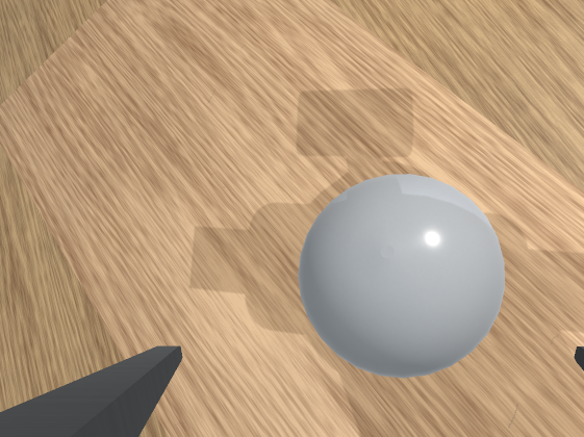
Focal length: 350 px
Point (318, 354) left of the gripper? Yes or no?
Yes

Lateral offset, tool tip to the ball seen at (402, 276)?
0.5 cm to the right

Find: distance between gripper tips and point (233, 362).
9.2 cm

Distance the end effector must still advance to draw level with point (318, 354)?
5.0 cm

